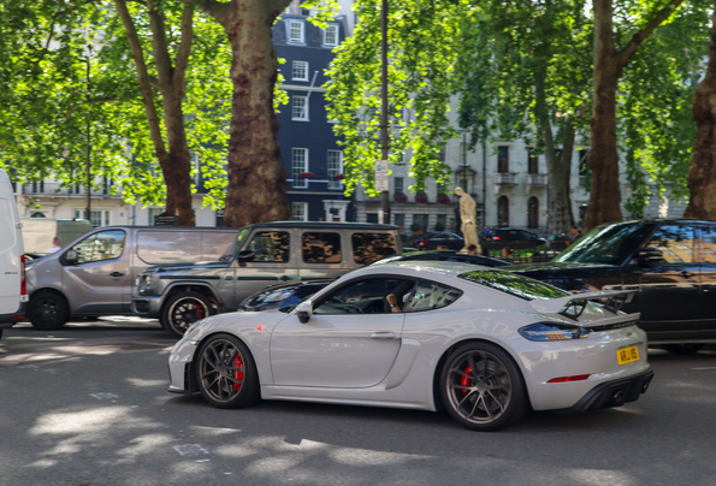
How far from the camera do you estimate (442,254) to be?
47.3 feet

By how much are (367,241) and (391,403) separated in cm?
698

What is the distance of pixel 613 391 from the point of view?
6249mm

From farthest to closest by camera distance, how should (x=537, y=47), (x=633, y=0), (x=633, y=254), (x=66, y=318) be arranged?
(x=633, y=0) → (x=537, y=47) → (x=66, y=318) → (x=633, y=254)

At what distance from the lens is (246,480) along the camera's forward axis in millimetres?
5148

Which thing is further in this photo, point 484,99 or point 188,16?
point 484,99

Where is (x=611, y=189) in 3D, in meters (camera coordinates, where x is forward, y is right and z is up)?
(21.38, 6.41, 1.35)

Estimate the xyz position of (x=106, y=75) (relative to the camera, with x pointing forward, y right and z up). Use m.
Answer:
(32.59, -9.62, 6.42)

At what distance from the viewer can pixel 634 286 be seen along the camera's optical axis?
1026cm

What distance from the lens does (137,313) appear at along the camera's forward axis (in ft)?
45.4

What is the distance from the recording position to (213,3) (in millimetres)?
19662

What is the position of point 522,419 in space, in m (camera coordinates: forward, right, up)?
(6.82, 1.33, -1.42)

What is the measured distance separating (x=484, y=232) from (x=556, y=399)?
46452mm

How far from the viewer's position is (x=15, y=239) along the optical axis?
11566 millimetres

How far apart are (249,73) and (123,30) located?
15650 mm

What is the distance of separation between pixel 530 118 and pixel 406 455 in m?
30.0

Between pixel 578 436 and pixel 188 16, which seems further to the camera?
pixel 188 16

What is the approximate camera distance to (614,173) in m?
21.6

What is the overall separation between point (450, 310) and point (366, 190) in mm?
31349

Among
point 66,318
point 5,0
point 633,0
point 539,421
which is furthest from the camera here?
point 633,0

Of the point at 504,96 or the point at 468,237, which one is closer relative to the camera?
the point at 468,237

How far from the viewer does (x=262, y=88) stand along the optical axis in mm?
18498

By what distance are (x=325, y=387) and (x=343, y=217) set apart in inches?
2259
